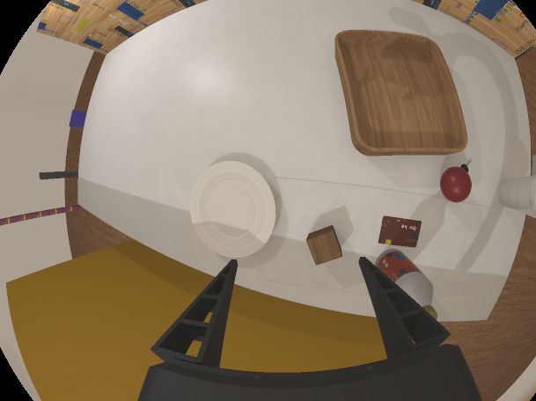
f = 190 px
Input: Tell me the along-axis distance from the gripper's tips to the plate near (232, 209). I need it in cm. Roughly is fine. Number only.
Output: 26
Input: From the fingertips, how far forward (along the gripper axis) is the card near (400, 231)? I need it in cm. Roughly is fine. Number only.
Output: 18
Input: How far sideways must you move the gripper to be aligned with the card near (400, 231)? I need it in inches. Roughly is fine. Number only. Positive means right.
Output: +8
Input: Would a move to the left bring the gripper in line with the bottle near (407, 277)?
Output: nope
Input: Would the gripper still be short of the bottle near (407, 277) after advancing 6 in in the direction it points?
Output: nope
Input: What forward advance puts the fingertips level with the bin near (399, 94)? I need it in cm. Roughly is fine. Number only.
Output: 26
